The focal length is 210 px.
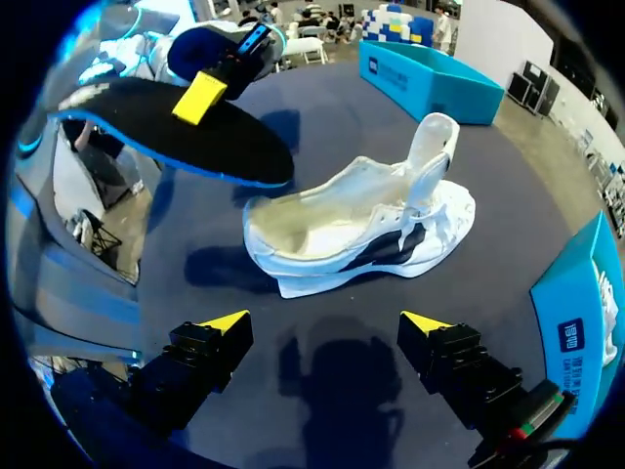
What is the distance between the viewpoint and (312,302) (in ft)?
0.768

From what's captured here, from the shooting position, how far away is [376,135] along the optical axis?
0.364m

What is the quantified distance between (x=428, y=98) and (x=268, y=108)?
1.308ft

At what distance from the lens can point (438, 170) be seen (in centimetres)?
11.9

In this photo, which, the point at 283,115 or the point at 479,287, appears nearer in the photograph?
the point at 479,287

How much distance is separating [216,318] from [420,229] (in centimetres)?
26.8

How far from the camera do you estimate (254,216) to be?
0.150 metres

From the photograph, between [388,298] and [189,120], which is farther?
[388,298]

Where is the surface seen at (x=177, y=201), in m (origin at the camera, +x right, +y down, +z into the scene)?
(-0.297, -0.077, 0.328)

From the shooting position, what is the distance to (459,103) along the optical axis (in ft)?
1.066

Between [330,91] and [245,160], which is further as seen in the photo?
[330,91]

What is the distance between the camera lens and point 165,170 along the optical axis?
38.5 centimetres

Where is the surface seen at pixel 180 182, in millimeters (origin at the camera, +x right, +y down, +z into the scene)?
(-318, -127, 354)

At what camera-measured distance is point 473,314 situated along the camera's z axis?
0.681 feet

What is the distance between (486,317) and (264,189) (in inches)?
15.28

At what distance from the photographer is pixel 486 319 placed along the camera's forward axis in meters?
0.201

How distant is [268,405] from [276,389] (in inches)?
1.08

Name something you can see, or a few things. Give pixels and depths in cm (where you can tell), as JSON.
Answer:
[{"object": "shoe", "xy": [361, 230]}, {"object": "insole", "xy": [176, 133], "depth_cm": 8.2}]
